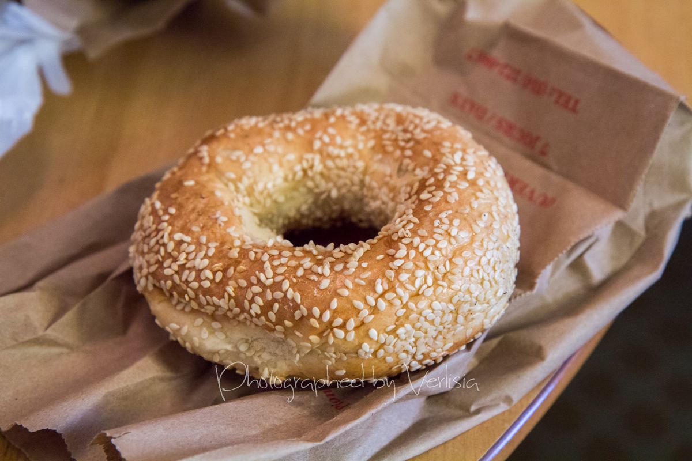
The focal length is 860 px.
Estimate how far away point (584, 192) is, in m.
0.275
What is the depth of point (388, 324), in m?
0.227
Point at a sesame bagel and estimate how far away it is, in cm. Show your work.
Pixel: (328, 286)
Opposite edges: (132, 259), (516, 228)
Apparent span = √((516 - 132)² + (259 - 228)²) = 385 px
Physical span ≈ 10.8 cm
Distance from the camera = focal length · physical span / apparent span = 860 · 10.8 / 385 = 24.1 cm
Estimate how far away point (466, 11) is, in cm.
30.8
